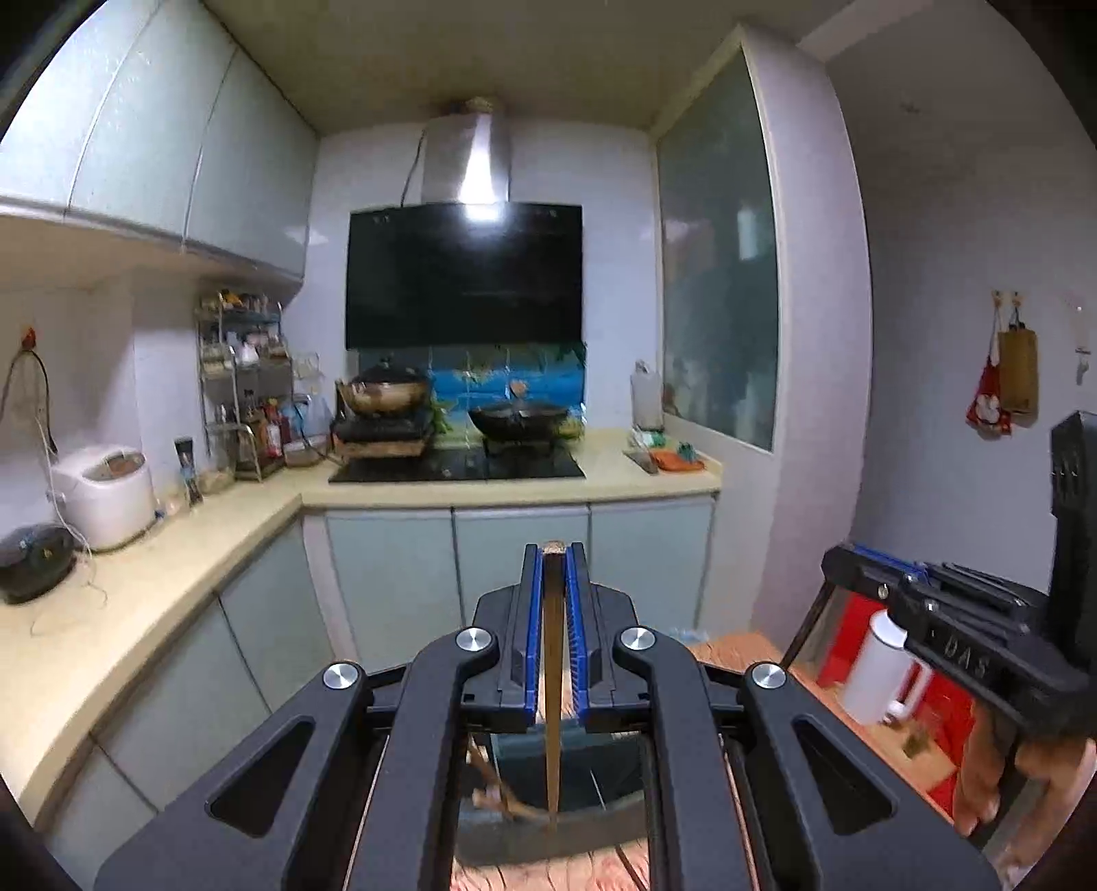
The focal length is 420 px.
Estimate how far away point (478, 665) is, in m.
0.073
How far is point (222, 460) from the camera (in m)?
1.041
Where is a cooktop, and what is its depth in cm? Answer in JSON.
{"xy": [515, 462], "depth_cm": 132.0}
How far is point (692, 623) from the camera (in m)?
1.282
